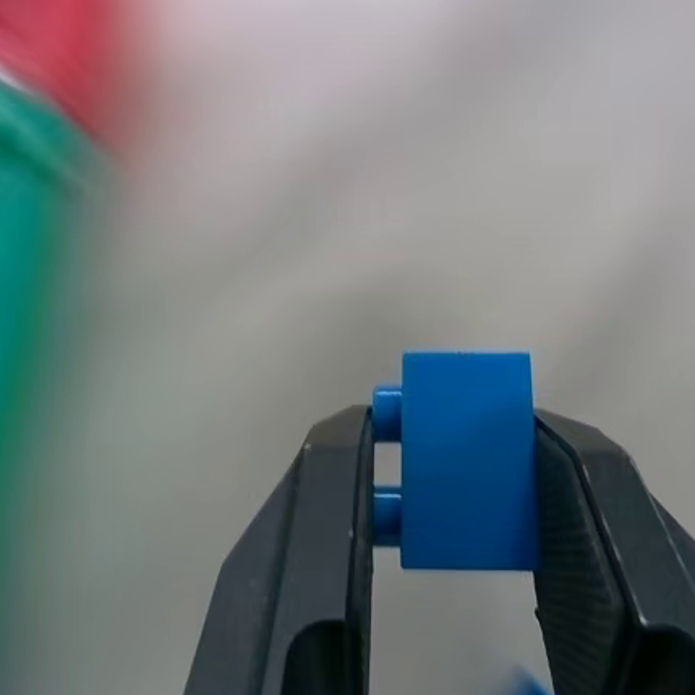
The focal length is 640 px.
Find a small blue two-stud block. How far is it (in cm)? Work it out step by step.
Location: (462, 506)
Edge pixels: (454, 351), (457, 568)
Span in the image = √((457 − 454)² + (568 − 351)²) = 217 px
Physical span ≈ 3.0 cm
Distance from the camera = focal length × physical span / span in the image = 640 × 3.0 / 217 = 8.8 cm
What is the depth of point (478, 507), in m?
0.085
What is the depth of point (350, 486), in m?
0.071
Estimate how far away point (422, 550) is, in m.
0.086
